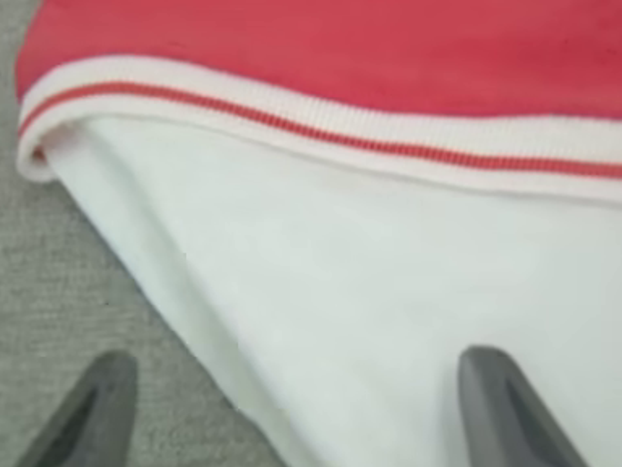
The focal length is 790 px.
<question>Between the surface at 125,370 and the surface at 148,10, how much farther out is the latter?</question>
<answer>7.0 centimetres</answer>
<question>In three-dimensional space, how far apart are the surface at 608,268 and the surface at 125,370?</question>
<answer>7.7 centimetres</answer>
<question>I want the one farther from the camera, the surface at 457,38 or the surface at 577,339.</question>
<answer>the surface at 457,38</answer>
